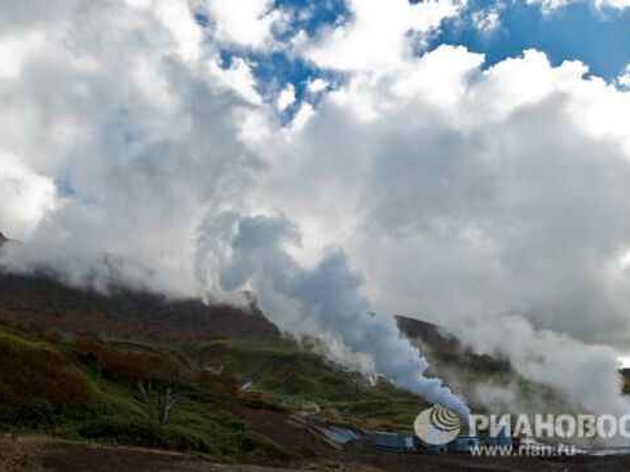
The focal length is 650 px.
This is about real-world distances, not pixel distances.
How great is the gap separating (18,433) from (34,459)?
12.7m

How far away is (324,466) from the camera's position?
67.6 meters

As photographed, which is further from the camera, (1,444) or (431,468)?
(431,468)

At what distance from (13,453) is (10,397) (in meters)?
17.0

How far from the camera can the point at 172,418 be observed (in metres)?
75.4

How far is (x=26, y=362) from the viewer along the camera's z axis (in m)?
64.6

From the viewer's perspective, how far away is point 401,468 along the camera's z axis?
76.0 meters

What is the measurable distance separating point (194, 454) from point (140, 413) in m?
18.5

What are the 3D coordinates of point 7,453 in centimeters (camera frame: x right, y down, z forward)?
(-1925, 1358, 4017)

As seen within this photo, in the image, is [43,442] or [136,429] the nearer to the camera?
[43,442]

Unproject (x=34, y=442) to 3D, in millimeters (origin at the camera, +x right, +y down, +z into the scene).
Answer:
(-20120, 14831, 46070)

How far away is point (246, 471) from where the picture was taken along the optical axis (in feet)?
155

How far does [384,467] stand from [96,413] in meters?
33.7

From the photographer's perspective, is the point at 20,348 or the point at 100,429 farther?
the point at 20,348

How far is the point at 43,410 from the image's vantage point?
188ft

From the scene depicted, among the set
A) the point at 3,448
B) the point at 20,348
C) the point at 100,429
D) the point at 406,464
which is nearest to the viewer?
the point at 3,448

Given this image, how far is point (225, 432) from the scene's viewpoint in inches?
2964

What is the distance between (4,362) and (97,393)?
39.4 ft

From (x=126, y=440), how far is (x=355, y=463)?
102 feet

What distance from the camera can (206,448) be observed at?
201ft

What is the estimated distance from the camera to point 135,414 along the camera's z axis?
68.6m

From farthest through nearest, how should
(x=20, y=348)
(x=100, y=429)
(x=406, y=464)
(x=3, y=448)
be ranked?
(x=406, y=464) → (x=20, y=348) → (x=100, y=429) → (x=3, y=448)

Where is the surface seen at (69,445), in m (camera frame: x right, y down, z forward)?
(-18.27, 15.57, 47.81)
